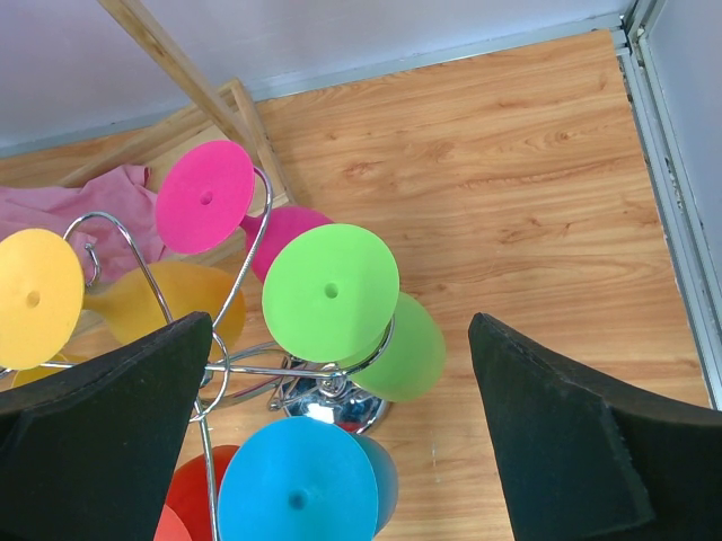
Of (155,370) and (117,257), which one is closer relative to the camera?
(155,370)

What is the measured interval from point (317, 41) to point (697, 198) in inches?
21.75

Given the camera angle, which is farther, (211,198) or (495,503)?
(495,503)

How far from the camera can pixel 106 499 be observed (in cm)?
8.9

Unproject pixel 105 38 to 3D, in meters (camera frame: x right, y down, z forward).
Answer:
(-0.355, -0.322, 0.611)

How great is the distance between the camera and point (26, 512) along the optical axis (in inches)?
2.72

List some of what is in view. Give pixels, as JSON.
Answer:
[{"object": "green glass", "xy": [329, 291]}]

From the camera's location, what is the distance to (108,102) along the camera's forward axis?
735mm

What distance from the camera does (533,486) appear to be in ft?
0.33

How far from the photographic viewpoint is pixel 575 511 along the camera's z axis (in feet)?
0.26

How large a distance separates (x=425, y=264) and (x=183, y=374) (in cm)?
46.3

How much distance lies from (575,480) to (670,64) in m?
0.69

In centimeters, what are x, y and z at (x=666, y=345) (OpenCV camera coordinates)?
(34.0, 8.6, 47.8)

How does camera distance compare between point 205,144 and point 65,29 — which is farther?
point 65,29

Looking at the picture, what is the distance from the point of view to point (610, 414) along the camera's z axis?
0.228 feet

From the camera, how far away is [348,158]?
63.7 centimetres

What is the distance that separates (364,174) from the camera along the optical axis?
0.62 metres

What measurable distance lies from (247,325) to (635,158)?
21.44 inches
